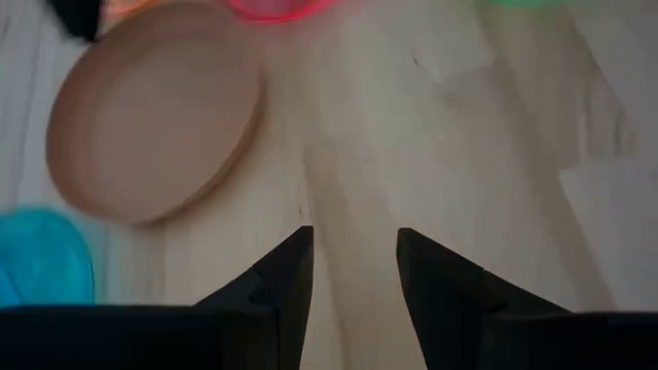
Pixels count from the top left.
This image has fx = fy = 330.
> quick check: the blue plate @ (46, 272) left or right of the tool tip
left
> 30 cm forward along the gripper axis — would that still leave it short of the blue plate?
no
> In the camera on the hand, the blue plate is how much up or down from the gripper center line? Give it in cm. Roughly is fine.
down by 9 cm
